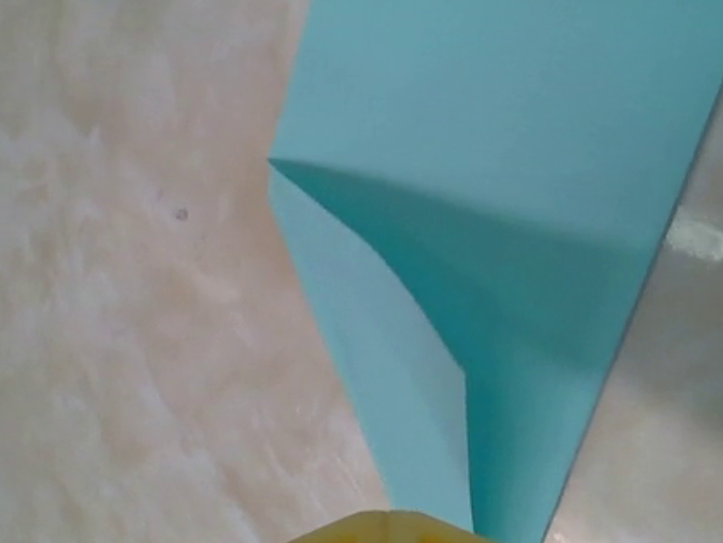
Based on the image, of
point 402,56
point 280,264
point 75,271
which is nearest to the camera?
point 402,56

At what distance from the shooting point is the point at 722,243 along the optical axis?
0.399 feet

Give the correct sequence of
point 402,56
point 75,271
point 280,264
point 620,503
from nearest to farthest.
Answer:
point 620,503
point 402,56
point 280,264
point 75,271

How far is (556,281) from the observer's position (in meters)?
0.138

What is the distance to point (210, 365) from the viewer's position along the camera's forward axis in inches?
7.50

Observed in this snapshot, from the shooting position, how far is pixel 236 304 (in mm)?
185

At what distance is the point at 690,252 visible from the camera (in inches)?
4.90

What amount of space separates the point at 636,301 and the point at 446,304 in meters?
0.040

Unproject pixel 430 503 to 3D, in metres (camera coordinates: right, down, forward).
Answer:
(0.016, 0.053, 0.155)

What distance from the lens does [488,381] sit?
0.147 metres

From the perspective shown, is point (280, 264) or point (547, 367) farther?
point (280, 264)

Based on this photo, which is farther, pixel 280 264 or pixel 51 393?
pixel 51 393

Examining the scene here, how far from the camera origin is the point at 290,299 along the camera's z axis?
0.175 meters

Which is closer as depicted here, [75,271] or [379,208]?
[379,208]

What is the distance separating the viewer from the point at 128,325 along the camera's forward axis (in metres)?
0.208

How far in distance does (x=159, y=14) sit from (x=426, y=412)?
0.439 ft

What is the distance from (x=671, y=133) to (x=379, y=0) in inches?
2.86

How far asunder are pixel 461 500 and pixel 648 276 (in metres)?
0.064

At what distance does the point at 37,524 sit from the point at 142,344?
0.282 ft

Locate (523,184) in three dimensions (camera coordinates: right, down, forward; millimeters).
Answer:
(34, -18, 142)

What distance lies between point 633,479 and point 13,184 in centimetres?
21.3

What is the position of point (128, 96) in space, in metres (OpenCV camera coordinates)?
(-0.068, -0.051, 0.205)

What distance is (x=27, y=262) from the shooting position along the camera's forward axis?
9.22 inches
